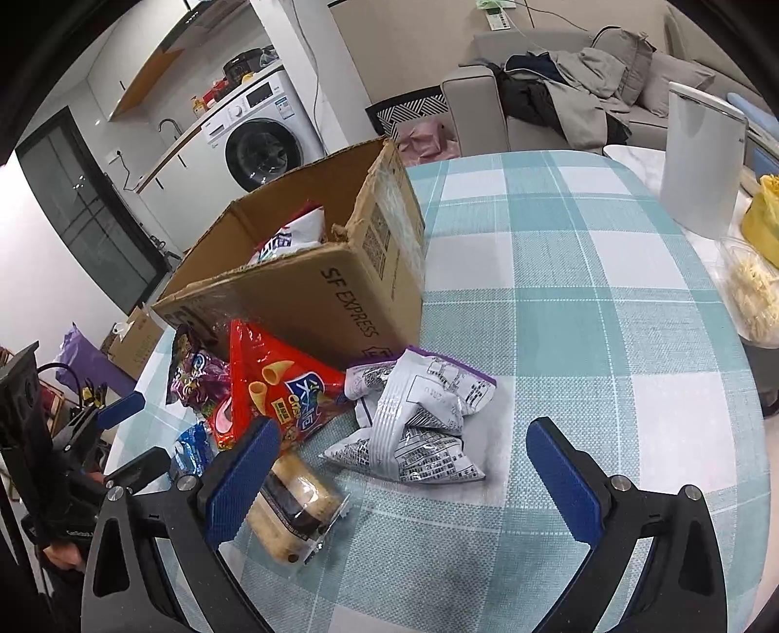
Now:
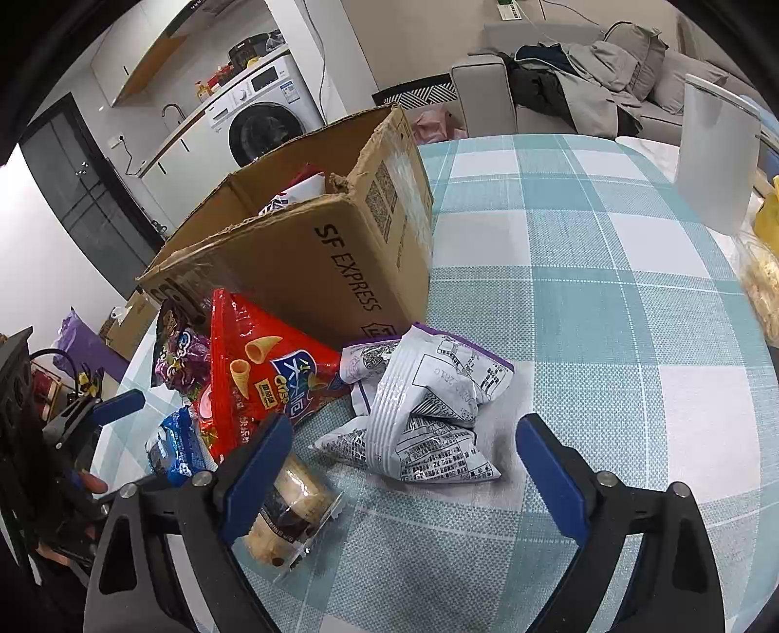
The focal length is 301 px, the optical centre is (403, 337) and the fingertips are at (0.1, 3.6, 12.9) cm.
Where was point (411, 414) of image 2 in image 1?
[406, 426]
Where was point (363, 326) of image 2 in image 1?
[364, 350]
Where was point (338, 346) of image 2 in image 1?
[342, 368]
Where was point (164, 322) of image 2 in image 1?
[178, 345]
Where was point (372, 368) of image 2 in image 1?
[373, 387]
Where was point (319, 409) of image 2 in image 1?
[326, 422]
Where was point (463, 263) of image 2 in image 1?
[452, 286]
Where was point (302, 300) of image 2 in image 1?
[309, 328]
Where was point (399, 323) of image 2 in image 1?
[395, 346]
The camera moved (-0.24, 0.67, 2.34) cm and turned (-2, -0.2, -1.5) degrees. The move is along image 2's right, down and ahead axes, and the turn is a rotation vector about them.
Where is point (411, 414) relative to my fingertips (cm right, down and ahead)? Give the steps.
Match in image 1: (406, 426)
Lens distortion: small
Without the rotation = (406, 426) rotated by (2, 0.2, 1.5) degrees = (405, 415)
Disparity in x = 405 - 411 = -6 px, too small to triangulate
Depth ~ 12.4 cm
Right of the camera = (x - centre x) * depth / focal length = (411 - 403) * 12.4 / 301 = 0.3 cm
Down from the camera = (y - centre y) * depth / focal length = (414 - 337) * 12.4 / 301 = 3.2 cm
Offset = (right, down, depth) - fingertips = (0.3, 3.2, 12.4) - (0.1, 3.6, 12.9) = (0.2, -0.4, -0.5) cm
Between the fingers? yes
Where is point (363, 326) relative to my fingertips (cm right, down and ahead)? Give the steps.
Match in image 1: (364, 350)
Lens distortion: small
Without the rotation = (364, 350) rotated by (2, 0.2, 1.5) degrees = (365, 338)
Disparity in y = 338 - 326 = 12 px
Pixels from centre = 338 - 337 = 1 px
Depth = (focal length * move down - pixels from centre * move ahead) / disparity = (301 * 0.67 - 1 * 2.34) / 12 = (201.67 - 2.34) / 12 = 199.33 / 12 = 16.6 cm
Right of the camera = (x - centre x) * depth / focal length = (363 - 403) * 16.6 / 301 = -2.2 cm
Down from the camera = (y - centre y) * depth / focal length = (326 - 337) * 16.6 / 301 = -0.6 cm
Offset = (right, down, depth) - fingertips = (-2.2, -0.6, 16.6) - (0.1, 3.6, 12.9) = (-2.3, -4.2, 3.7) cm
Between the fingers? no
